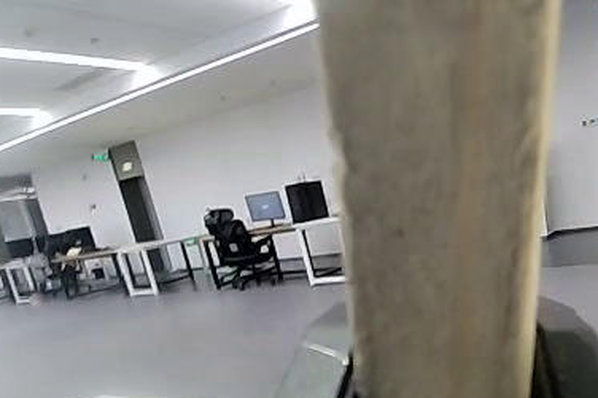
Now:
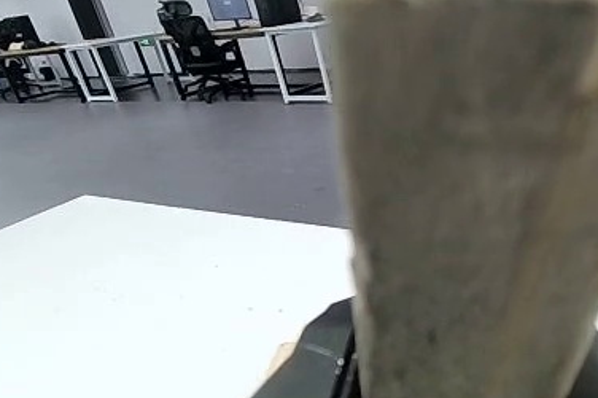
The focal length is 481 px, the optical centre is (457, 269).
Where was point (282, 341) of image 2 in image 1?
out of view
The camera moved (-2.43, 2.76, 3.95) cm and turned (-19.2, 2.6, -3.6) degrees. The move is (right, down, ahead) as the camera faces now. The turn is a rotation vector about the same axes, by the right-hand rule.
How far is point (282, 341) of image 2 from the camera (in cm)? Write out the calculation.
Match in image 1: out of view, so can't triangulate
Depth by eye ≈ 31.9 cm
